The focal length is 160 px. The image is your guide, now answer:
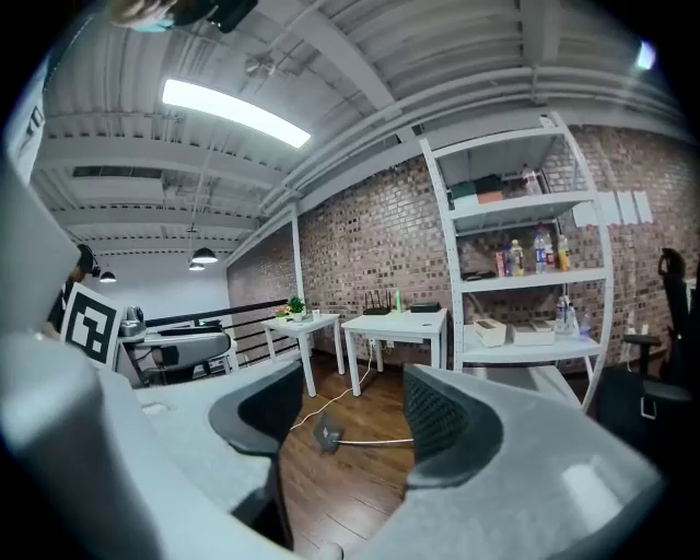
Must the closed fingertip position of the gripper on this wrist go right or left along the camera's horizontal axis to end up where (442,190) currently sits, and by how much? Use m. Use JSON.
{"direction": "right", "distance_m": 0.552}

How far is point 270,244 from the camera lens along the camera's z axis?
330.0cm

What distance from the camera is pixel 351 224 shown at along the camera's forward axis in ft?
6.615

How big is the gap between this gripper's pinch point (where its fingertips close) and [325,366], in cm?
231.0

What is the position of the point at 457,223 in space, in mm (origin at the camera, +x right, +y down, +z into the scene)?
(740, -390, 997)

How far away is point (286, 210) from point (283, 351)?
2383 mm

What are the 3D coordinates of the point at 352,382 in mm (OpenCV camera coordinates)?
(22, 964, 1420)

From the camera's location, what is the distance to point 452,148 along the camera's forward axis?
756 millimetres

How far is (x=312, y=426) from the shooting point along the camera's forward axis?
105.7cm

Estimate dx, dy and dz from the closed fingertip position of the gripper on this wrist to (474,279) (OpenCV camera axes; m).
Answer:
(0.758, -0.057, 0.765)

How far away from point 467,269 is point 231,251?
648.3cm

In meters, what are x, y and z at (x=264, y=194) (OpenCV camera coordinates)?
(-1.566, -1.563, 2.620)

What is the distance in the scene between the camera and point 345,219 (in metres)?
2.068

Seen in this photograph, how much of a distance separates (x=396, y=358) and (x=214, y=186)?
3.661m

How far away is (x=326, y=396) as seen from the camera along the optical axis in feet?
4.751

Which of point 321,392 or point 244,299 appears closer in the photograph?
point 321,392

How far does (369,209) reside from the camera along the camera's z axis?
185.1cm

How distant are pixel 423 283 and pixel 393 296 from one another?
35.9 centimetres

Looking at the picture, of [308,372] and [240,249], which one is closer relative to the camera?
[308,372]

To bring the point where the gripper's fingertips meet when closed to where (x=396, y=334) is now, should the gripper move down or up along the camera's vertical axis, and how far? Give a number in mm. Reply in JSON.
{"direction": "down", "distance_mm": 334}

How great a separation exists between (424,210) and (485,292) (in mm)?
941

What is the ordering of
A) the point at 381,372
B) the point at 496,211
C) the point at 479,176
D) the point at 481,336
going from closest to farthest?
the point at 496,211, the point at 481,336, the point at 479,176, the point at 381,372

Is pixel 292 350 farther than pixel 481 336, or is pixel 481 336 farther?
pixel 292 350

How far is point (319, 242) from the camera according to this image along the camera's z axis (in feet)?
7.795

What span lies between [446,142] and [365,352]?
2.543 metres

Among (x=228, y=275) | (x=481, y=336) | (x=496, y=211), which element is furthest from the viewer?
(x=228, y=275)

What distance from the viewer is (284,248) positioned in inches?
116.01
